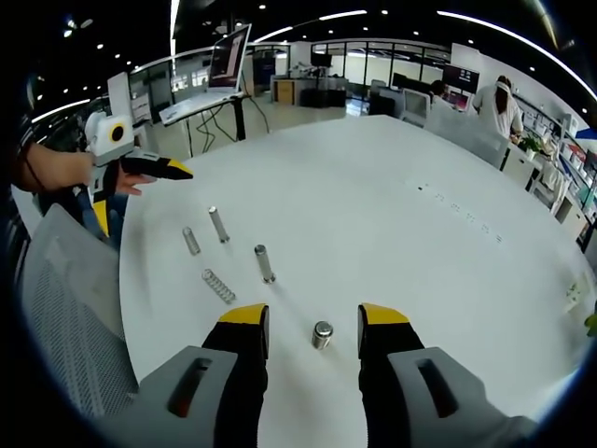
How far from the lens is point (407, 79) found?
11.137 feet

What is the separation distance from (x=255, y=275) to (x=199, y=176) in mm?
320

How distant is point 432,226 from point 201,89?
5646 millimetres

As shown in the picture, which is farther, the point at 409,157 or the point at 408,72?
the point at 408,72

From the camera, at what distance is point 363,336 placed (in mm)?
76

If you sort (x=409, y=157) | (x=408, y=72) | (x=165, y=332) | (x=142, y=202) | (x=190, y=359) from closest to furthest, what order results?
(x=190, y=359) → (x=165, y=332) → (x=142, y=202) → (x=409, y=157) → (x=408, y=72)

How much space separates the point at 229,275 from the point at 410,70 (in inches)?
220.00

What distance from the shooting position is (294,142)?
559 mm

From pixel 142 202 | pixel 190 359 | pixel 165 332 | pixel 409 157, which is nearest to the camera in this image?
pixel 190 359

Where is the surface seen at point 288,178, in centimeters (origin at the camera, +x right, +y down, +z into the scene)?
(-3.6, -8.5, 39.9)

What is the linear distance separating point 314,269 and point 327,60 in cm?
536.9

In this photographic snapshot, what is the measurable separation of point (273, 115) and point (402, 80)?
3.263m

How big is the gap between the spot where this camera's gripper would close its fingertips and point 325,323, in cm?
2.8

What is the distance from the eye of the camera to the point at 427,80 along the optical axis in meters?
3.181

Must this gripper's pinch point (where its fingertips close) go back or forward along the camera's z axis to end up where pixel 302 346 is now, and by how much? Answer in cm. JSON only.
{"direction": "forward", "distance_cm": 4.3}

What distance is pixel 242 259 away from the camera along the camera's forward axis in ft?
0.816

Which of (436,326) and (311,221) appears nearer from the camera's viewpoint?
(436,326)

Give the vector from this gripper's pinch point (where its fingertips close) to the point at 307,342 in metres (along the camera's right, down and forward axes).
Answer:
(-0.003, 0.061, 0.047)

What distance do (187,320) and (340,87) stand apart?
5.642 m

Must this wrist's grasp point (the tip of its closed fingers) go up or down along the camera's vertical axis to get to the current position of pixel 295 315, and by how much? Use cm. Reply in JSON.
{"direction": "down", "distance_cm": 4.0}

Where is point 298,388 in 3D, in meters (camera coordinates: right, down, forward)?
(-0.008, 0.157, 0.134)

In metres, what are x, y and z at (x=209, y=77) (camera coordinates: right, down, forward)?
(-0.418, -0.619, 0.609)

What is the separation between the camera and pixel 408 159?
50.1 centimetres

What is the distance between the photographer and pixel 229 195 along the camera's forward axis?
357 mm

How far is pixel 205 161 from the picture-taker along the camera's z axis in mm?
480

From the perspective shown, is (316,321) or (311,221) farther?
(311,221)

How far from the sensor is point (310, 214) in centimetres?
31.7
